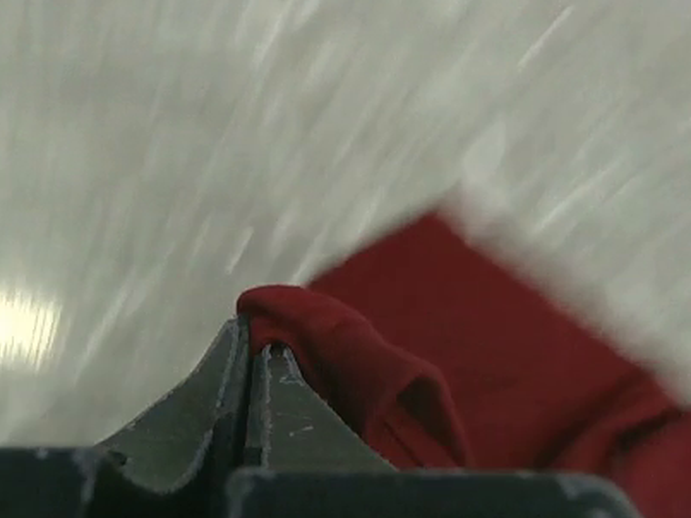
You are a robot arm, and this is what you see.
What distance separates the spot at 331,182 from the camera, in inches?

It's 14.0in away.

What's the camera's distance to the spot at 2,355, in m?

The camera is 0.272m from the spot at 2,355.

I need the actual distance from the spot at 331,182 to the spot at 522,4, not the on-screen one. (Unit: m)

I'd say 0.189m.

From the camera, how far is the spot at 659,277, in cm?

45.1cm from the camera.

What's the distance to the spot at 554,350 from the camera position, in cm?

Depth: 39.7cm.

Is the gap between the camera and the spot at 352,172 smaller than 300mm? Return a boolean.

false

